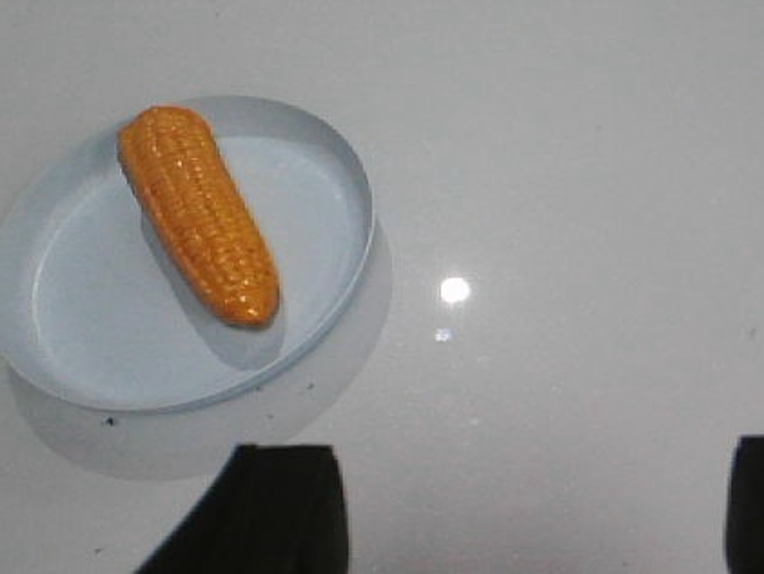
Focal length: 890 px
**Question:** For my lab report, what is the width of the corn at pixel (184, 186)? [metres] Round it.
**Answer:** 0.04

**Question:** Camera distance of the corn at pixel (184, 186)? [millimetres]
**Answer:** 417

